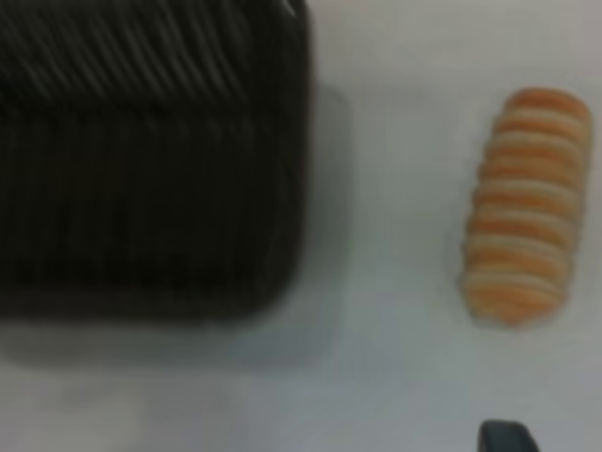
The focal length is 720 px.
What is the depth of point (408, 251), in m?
0.456
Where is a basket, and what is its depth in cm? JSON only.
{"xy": [126, 167], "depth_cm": 50.3}
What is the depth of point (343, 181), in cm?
48.2
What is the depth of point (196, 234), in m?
0.477
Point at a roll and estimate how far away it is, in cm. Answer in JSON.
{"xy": [526, 204], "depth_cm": 40.8}
